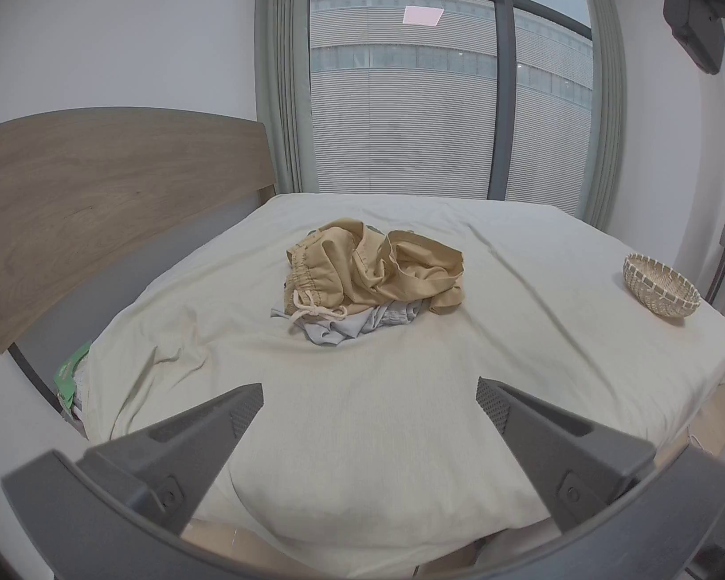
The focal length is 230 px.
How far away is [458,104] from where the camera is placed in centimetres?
125.7

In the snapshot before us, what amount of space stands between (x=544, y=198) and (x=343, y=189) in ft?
5.43

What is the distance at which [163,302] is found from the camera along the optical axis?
38.5 centimetres

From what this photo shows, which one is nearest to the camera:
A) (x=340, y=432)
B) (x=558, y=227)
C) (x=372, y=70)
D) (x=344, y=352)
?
(x=340, y=432)

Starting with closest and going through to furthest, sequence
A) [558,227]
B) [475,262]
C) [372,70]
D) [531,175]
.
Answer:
[475,262]
[558,227]
[372,70]
[531,175]

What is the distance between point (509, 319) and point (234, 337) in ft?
1.57

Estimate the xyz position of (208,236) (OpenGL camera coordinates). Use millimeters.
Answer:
(-628, 209, -810)

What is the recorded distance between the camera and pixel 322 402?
0.27 meters

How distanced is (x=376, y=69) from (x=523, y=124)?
45.33 inches

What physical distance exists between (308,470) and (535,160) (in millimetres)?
2147

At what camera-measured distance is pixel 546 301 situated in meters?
0.41

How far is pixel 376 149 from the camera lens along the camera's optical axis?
4.835ft

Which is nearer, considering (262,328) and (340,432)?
(340,432)

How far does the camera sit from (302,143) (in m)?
1.27

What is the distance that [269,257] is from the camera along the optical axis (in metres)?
0.60

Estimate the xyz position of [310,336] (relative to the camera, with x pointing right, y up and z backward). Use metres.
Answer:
(-0.079, -0.071, -0.342)

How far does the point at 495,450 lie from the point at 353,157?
1.75 metres

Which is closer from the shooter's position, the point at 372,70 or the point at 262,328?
the point at 262,328

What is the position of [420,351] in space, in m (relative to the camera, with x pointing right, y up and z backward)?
(0.086, -0.093, -0.335)

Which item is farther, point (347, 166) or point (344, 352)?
point (347, 166)

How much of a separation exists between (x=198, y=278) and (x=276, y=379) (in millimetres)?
374

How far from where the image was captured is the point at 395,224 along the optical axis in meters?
0.81

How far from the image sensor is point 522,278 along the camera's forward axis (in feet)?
1.62
